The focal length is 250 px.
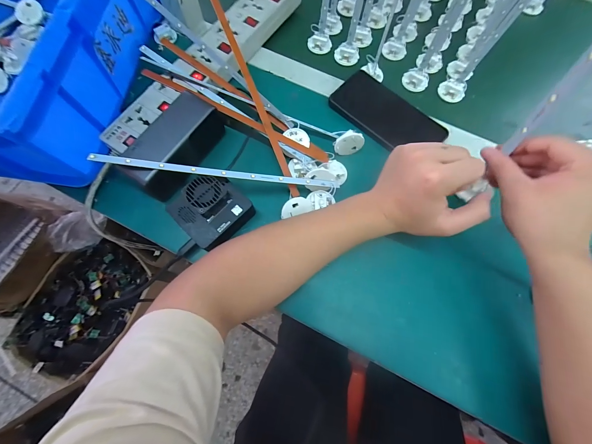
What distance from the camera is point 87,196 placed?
12.38 inches

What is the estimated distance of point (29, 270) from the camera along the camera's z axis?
0.758 m

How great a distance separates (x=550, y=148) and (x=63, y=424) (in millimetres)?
406

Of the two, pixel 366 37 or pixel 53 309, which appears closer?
pixel 366 37

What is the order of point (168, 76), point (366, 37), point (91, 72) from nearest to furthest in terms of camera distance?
point (91, 72) < point (168, 76) < point (366, 37)

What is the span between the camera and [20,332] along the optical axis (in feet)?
2.416

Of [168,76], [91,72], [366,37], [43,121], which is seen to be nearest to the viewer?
[43,121]

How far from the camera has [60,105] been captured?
0.879 ft

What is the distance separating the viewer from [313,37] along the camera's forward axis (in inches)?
15.99

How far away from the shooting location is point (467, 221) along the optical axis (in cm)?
23.3

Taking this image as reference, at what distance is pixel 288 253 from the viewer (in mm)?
259

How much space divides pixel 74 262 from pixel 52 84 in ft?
2.565

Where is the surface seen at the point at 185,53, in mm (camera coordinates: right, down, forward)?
(-152, -233, 347)

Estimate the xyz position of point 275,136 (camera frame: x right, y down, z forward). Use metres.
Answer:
(-0.026, -0.109, 0.320)

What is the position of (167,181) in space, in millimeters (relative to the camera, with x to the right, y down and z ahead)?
(-157, -49, 307)

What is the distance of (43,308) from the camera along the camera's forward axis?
2.526 feet

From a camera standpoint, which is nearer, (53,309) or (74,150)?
(74,150)

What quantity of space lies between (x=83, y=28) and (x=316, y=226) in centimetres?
32.6

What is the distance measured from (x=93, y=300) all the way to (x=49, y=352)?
17.1cm

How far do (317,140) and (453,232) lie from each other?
0.198 meters

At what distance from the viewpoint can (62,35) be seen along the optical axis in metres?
0.261

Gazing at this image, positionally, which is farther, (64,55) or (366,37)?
(366,37)

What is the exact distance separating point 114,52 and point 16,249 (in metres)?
0.930
